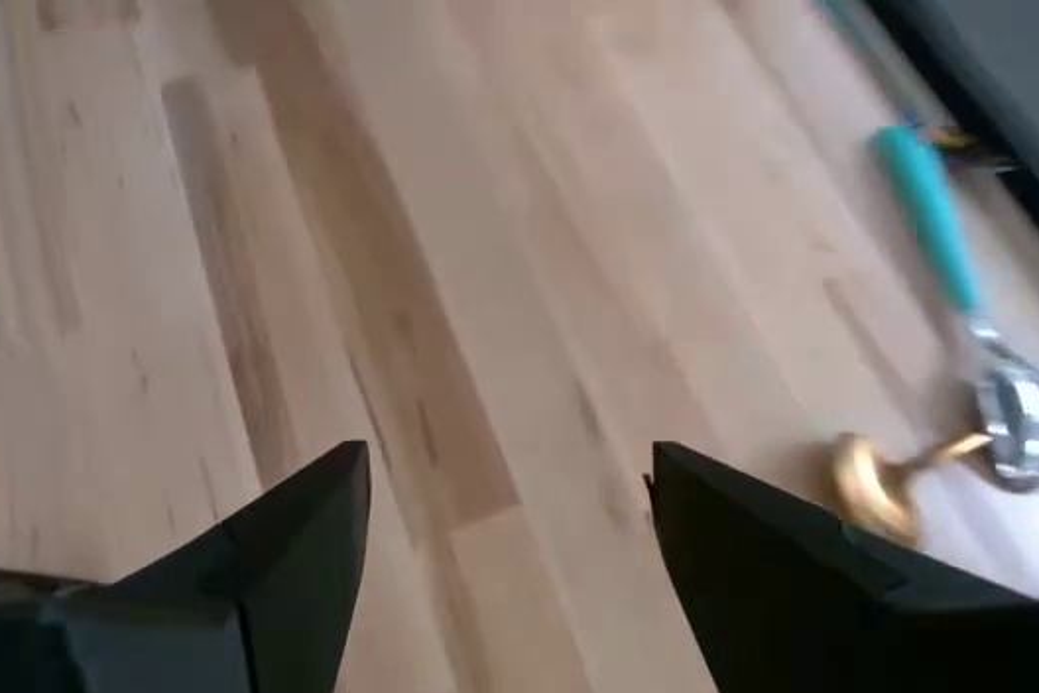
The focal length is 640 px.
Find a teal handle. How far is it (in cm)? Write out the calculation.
Pixel: (910, 158)
Edges: (894, 126), (979, 306)
Apparent span = √((979 - 894)² + (306 - 126)²) = 199 px
Real span ≈ 10.2 cm
Depth = focal length · real span / apparent span = 640 · 10.2 / 199 = 32.8 cm
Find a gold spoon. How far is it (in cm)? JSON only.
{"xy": [870, 479], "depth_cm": 24.6}
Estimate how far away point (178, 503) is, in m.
0.220
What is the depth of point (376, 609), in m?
0.217
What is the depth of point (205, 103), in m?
0.286
